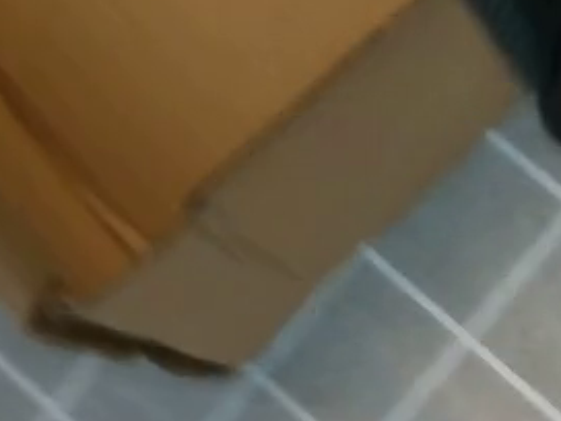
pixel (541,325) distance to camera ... 34.4 cm
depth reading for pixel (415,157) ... 32.1 cm
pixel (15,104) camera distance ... 39.1 cm
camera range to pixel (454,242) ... 35.4 cm
